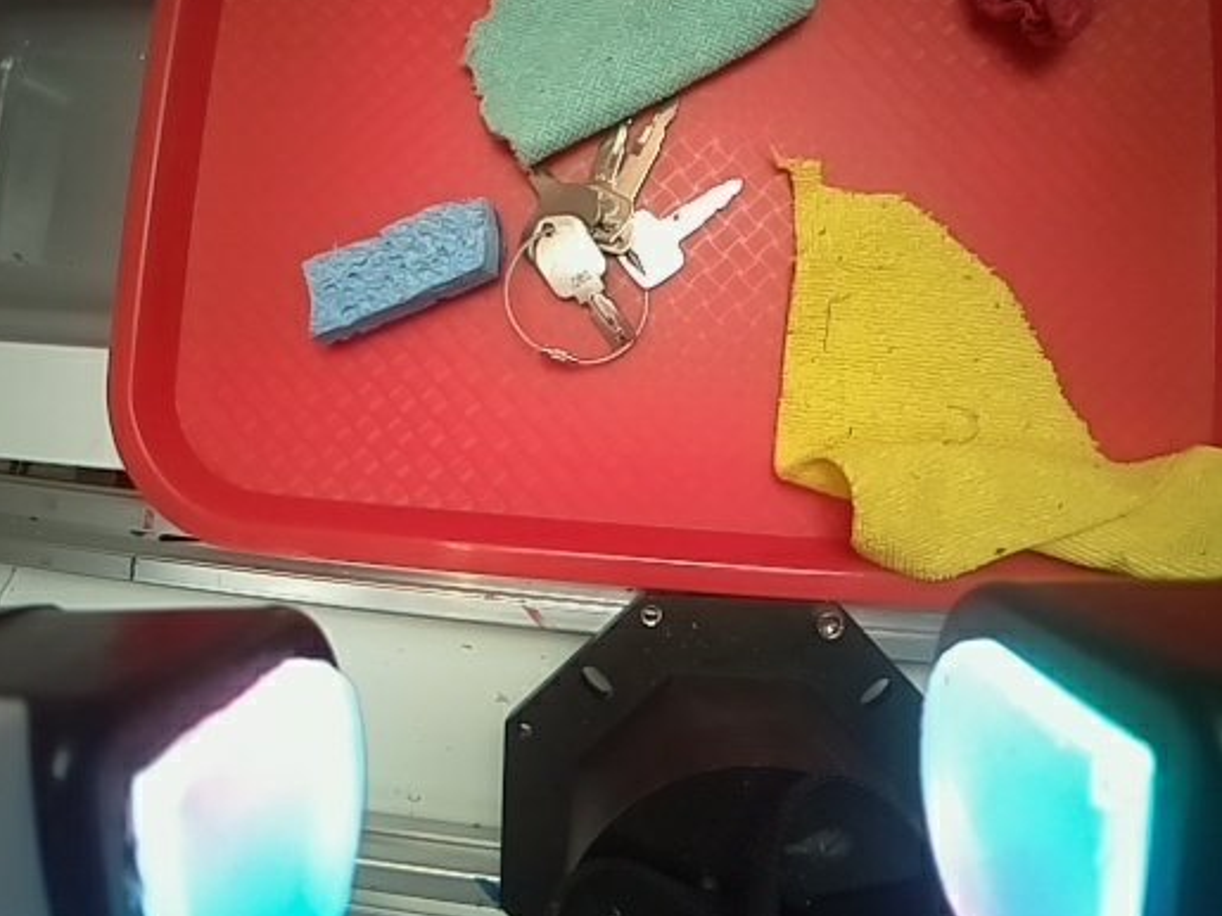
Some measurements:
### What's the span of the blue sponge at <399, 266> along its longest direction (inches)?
Taking its longest dimension, the blue sponge at <399, 266> measures about 2.9 inches.

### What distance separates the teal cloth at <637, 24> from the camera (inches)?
The teal cloth at <637, 24> appears at a camera distance of 11.1 inches.

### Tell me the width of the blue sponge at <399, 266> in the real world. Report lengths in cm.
From the image, the width of the blue sponge at <399, 266> is estimated at 3.1 centimetres.

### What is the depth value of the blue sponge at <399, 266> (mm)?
The depth of the blue sponge at <399, 266> is 272 millimetres.

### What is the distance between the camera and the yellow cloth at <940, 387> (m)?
The camera is separated from the yellow cloth at <940, 387> by 0.271 metres.

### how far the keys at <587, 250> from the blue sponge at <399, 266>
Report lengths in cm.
The direct distance between the keys at <587, 250> and the blue sponge at <399, 266> works out to 6.6 centimetres.

